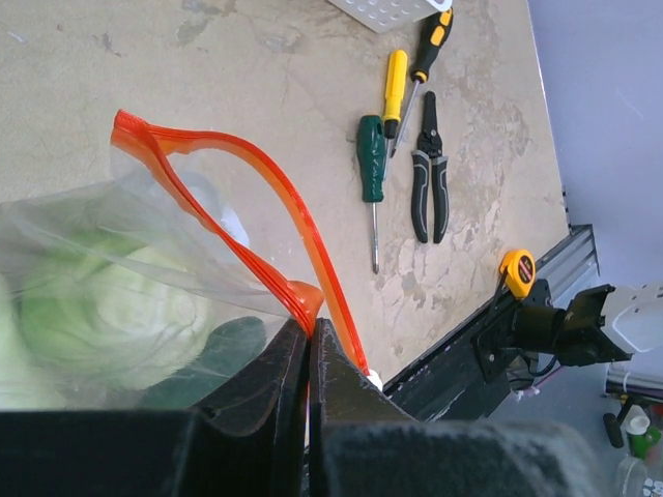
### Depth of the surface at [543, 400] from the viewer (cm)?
~67.7 centimeters

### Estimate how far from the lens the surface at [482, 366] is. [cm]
~57.5 centimeters

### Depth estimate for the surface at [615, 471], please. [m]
~0.844 meters

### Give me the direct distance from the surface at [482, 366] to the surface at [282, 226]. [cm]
~34.3 centimeters

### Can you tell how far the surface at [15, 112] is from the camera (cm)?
~27.9 centimeters

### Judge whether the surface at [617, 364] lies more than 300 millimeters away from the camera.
Yep

